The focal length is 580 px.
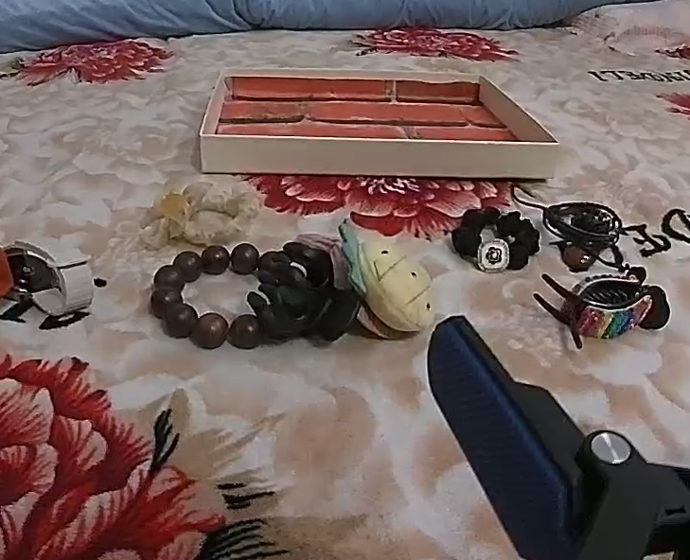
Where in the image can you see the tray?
(377, 125)

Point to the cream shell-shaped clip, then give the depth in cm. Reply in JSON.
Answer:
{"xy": [394, 290], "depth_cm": 30.6}

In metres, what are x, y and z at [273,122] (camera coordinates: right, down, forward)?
(-0.074, -0.166, 0.598)

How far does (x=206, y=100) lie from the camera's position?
2.159 feet

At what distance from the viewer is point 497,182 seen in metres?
0.524

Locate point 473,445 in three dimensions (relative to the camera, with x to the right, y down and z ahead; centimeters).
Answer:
(2.5, 3.1, 10.6)

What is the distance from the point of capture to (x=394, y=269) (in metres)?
0.312

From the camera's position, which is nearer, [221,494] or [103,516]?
[103,516]

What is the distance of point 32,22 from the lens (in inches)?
33.68

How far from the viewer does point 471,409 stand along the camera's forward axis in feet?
0.352

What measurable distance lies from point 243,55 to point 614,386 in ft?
2.486

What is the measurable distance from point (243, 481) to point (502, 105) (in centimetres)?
54.2

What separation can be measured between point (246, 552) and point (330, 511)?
3.8 cm

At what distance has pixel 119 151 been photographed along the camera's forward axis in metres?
0.515

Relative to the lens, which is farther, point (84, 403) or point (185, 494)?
point (84, 403)

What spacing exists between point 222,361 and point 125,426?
66mm

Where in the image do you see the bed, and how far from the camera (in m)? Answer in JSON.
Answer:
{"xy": [15, 506], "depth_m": 0.199}

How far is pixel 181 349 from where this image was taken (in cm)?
30.6

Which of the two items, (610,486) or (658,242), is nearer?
(610,486)

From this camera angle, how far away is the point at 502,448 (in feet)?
0.313
